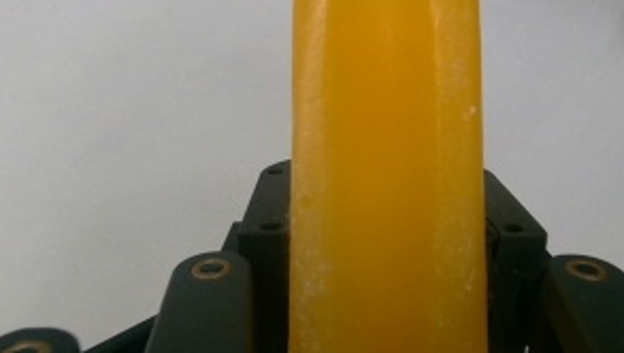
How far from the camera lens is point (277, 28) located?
0.232m

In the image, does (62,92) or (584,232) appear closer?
(584,232)

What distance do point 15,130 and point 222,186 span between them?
3.80 inches

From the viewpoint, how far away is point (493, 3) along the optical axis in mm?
236

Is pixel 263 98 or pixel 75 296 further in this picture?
pixel 263 98

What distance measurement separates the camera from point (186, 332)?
6.2 cm

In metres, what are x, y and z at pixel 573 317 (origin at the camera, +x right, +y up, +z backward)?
(0.037, -0.020, -0.062)

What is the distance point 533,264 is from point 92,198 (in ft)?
0.604

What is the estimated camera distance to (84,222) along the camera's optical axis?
201 mm

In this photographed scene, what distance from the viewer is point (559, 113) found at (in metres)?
0.217

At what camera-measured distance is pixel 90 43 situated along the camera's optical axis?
23.1 centimetres

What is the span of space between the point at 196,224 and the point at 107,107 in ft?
0.232

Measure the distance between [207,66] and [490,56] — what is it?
13.7 centimetres

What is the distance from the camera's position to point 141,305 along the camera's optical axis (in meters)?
0.189

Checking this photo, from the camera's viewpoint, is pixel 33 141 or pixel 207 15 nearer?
pixel 33 141

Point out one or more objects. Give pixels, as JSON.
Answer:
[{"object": "orange soap bar", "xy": [386, 217]}]

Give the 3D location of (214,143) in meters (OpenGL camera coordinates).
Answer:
(-0.043, 0.014, -0.212)

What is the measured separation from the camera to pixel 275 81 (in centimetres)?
22.2
